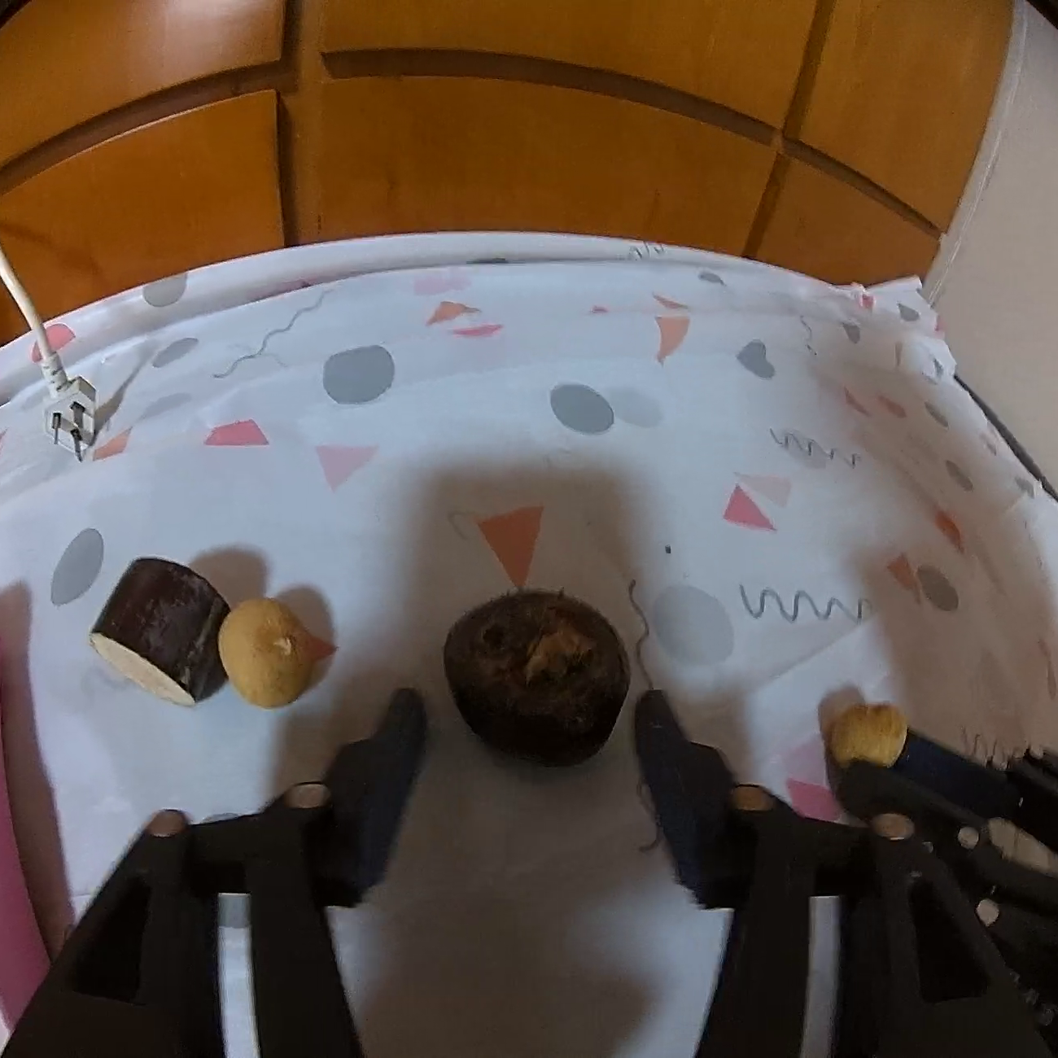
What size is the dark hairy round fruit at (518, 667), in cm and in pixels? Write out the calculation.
True span: about 4.7 cm
Edge pixels: (447, 639), (620, 708)
Span in pixels = sqrt((620 - 447)^2 + (708 - 639)^2) = 186 px
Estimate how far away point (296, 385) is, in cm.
18.9
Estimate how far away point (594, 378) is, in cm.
23.4
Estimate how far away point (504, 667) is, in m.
0.12
